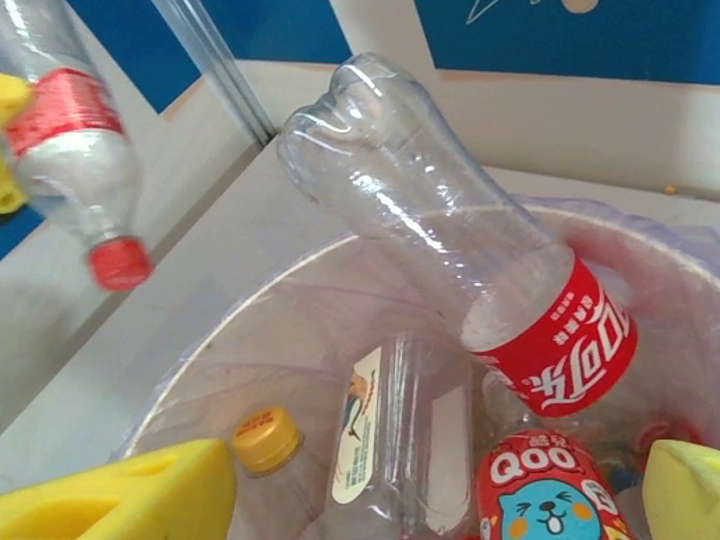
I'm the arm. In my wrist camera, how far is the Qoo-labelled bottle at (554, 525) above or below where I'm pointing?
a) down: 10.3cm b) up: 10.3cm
a)
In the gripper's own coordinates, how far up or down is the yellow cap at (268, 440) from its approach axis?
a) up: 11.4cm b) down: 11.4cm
b)
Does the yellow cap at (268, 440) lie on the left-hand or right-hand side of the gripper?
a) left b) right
a)
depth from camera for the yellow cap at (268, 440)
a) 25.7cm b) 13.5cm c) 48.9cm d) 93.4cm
a)
